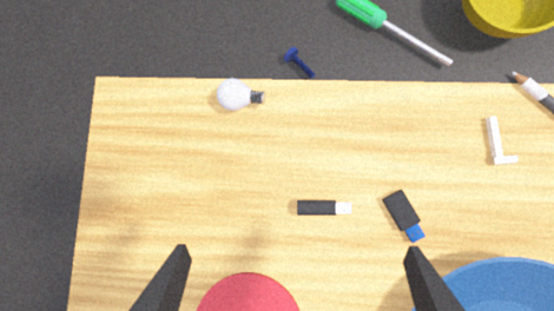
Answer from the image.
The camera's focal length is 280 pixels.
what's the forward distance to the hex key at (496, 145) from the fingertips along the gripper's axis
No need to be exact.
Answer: Around 4 in
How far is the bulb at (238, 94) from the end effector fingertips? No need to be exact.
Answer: Around 6 in
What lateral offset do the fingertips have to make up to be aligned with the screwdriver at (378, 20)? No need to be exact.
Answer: 3 in to the right
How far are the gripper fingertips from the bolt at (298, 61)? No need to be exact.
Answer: Around 7 in
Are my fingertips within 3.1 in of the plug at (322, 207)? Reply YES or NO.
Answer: NO
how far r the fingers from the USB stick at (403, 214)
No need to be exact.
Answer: Around 5 in
